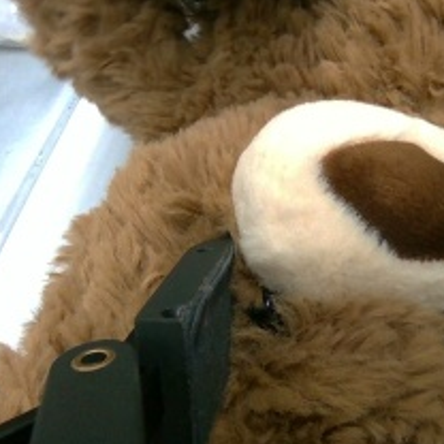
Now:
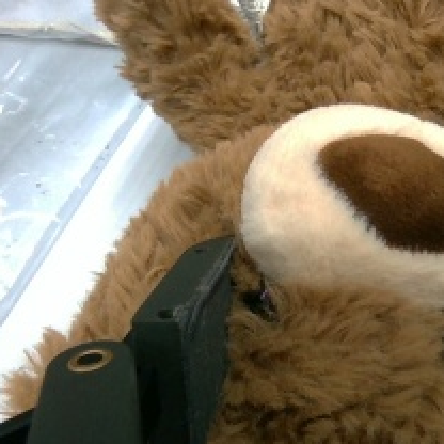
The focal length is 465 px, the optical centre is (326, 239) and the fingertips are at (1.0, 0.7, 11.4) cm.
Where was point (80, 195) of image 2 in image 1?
[17, 205]
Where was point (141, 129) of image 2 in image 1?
[74, 128]
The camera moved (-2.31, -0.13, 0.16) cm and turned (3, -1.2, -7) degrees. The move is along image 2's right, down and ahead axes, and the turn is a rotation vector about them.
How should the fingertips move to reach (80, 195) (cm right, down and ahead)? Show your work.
Same point in image 1: (17, 205)
Lens distortion: small
Without the rotation = (17, 205) rotated by (-3, 1.2, 7) degrees = (37, 194)
Disparity in x = 37 - 80 = -43 px
Pixels from centre = 37 - 326 = -289 px
Depth = (focal length * move right - pixels from centre * move ahead) / disparity = (465 * (-2.31) - (-289) * 0.16) / (-43) = (-1074.15 - (-46.24)) / (-43) = -1027.91 / (-43) = 23.9 cm
Right of the camera ≈ -12.8 cm
Down from the camera ≈ -2.3 cm
Offset = (right, down, depth) - fingertips = (-12.8, -2.3, 23.9) - (1.0, 0.7, 11.4) = (-13.8, -3.0, 12.5) cm
Would closing now pinch that exact spot? no
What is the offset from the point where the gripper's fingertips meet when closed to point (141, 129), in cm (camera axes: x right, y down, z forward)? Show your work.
Same point in image 1: (74, 128)
Lens distortion: small
Without the rotation = (74, 128) rotated by (-3, 1.2, 7) degrees = (103, 126)
Disparity in x = 103 - 141 = -38 px
Pixels from centre = 103 - 326 = -223 px
Depth = (focal length * move right - pixels from centre * move ahead) / disparity = (465 * (-2.31) - (-223) * 0.16) / (-38) = (-1074.15 - (-35.68)) / (-38) = -1038.47 / (-38) = 27.3 cm
Right of the camera = (x - centre x) * depth / focal length = (141 - 326) * 27.3 / 465 = -10.9 cm
Down from the camera = (y - centre y) * depth / focal length = (129 - 239) * 27.3 / 465 = -6.5 cm
Offset = (right, down, depth) - fingertips = (-10.9, -6.5, 27.3) - (1.0, 0.7, 11.4) = (-11.9, -7.2, 15.9) cm
Would closing now pinch that exact spot? no
